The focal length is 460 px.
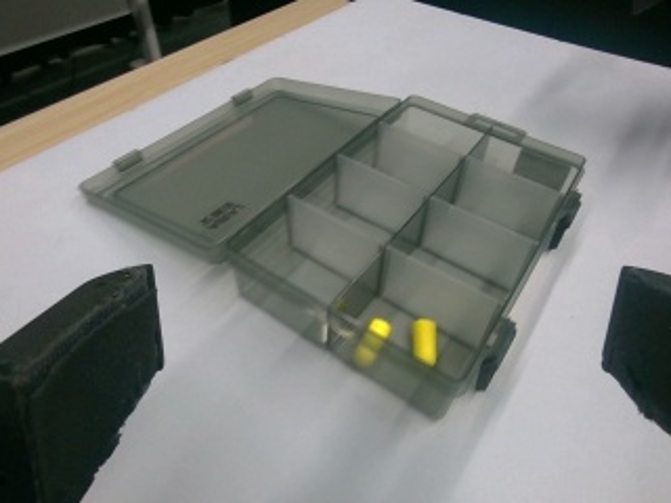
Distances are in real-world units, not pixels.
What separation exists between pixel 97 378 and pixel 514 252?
221 millimetres

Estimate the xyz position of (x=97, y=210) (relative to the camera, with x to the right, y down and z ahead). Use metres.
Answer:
(-0.156, -0.027, 0.300)

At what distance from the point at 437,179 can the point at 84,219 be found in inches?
9.13

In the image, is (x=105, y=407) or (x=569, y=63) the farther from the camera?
(x=569, y=63)

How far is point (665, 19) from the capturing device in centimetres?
49.0

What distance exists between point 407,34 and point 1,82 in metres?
1.818

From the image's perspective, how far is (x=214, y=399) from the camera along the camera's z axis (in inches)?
8.55

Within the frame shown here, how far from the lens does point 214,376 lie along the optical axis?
0.225 m

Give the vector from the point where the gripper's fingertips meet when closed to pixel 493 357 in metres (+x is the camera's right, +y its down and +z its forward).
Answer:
(0.060, 0.040, 0.089)

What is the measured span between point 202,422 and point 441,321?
0.127 meters

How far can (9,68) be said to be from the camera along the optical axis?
5.583 ft

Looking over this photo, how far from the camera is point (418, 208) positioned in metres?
0.251

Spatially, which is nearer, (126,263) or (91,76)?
(126,263)

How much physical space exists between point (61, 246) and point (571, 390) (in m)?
0.299

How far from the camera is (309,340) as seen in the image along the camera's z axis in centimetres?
24.0

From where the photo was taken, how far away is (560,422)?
0.704 feet

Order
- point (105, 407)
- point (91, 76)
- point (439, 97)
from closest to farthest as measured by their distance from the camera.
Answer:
point (105, 407)
point (439, 97)
point (91, 76)

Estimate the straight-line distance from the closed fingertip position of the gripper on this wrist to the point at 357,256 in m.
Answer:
0.135

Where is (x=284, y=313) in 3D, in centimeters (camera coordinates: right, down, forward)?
(-2.7, 3.3, 24.1)

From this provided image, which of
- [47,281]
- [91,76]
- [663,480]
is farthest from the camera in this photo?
[91,76]

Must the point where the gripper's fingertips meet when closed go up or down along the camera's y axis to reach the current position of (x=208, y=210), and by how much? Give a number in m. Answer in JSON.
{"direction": "up", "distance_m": 0.034}

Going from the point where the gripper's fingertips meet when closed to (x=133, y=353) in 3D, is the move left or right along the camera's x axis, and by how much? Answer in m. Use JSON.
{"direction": "left", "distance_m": 0.045}

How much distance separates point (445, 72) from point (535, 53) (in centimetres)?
12.1

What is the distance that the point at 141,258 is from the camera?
0.274 metres

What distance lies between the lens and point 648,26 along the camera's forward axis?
0.501 metres

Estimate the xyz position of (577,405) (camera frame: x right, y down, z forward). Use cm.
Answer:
(11.9, 7.6, 22.0)

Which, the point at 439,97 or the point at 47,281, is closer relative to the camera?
the point at 47,281
